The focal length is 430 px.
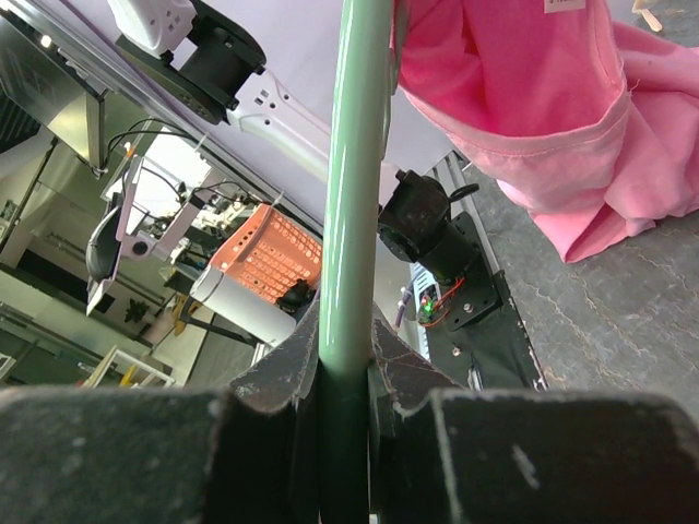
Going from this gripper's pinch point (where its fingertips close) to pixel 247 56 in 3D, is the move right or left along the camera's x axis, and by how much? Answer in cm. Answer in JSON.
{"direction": "left", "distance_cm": 10.2}

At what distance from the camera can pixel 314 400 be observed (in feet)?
0.266

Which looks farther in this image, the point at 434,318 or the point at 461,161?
the point at 461,161

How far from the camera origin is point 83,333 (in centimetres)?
490.0

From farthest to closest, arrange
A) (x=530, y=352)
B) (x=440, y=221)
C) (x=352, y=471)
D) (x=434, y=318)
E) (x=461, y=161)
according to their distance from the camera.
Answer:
1. (x=461, y=161)
2. (x=434, y=318)
3. (x=440, y=221)
4. (x=530, y=352)
5. (x=352, y=471)

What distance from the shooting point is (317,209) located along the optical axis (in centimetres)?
85.5

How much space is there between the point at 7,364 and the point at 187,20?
5.483 meters

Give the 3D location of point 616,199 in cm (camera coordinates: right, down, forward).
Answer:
(21.8, -5.2, 34.4)

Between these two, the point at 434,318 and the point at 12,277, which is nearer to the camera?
the point at 434,318

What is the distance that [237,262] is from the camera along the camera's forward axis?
86.8 centimetres

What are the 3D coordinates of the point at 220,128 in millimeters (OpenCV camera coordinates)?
(-233, -243, 765)

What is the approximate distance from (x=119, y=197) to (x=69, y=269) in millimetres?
5314

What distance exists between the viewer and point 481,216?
590mm

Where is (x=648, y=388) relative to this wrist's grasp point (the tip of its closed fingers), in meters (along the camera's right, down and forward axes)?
(0.215, 0.072, 0.151)

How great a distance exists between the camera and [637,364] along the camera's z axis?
31.5 centimetres

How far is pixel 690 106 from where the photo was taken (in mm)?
316

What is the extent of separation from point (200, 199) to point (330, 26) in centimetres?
37.4

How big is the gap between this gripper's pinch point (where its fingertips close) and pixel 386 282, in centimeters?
54.0

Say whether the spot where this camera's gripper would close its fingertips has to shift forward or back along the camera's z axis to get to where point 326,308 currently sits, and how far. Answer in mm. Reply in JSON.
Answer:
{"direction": "back", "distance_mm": 60}

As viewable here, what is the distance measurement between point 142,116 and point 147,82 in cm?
6.3

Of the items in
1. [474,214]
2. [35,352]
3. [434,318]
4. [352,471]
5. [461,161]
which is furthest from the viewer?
[35,352]

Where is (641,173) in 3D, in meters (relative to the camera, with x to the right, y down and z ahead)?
(0.226, -0.070, 0.327)

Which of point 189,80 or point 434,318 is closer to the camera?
point 189,80

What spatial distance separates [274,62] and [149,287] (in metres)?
5.024

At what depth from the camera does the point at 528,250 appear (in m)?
0.477

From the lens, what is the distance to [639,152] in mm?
324

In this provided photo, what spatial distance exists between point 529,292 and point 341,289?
15.76 inches
